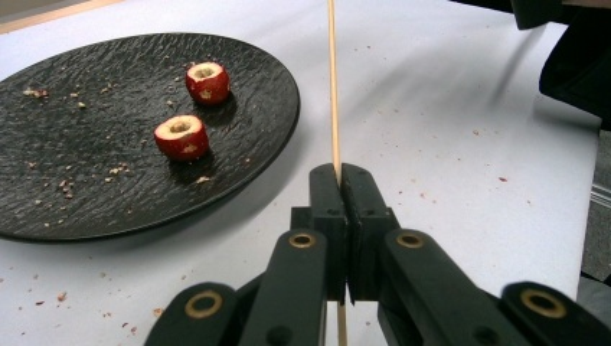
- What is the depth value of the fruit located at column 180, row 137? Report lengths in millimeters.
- 172 mm.
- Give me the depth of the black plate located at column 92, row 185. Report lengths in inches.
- 6.7 in.
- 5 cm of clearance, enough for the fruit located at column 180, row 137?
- Yes.
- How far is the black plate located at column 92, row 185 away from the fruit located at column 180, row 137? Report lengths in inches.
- 2.1 in.
